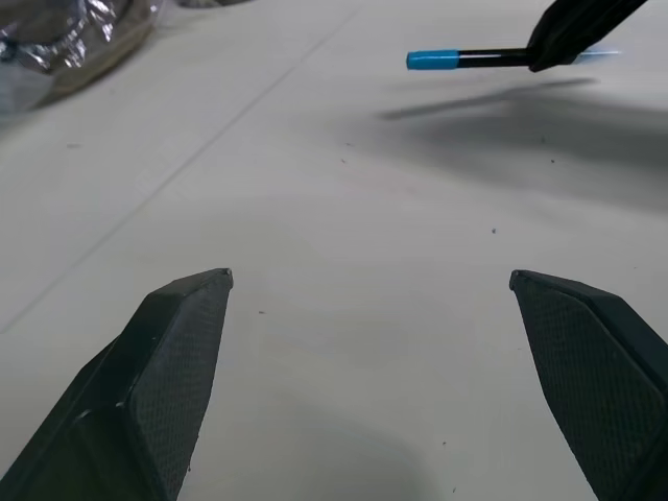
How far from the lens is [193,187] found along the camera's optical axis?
281 millimetres

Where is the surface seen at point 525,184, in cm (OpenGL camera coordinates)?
(11.1, 3.9, -23.9)

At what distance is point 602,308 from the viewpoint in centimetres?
7.2

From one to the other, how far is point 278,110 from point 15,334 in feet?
0.774

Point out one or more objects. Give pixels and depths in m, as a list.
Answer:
- cap (431,61): 0.267 m

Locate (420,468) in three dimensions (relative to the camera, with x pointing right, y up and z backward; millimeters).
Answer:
(26, -66, -125)

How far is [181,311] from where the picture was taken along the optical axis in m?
0.072

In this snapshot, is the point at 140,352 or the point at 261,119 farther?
the point at 261,119

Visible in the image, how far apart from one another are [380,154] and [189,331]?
0.725ft

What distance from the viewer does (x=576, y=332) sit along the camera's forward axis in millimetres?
76

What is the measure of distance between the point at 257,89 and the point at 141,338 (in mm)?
346

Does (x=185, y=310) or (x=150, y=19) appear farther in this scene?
(x=150, y=19)

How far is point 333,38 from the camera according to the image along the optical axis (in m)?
0.428

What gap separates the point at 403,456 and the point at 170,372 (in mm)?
90

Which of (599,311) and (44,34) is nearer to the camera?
(599,311)

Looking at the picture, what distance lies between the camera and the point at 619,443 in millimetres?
64

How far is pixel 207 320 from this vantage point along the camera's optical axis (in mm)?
86

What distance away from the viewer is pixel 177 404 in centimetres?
6.9
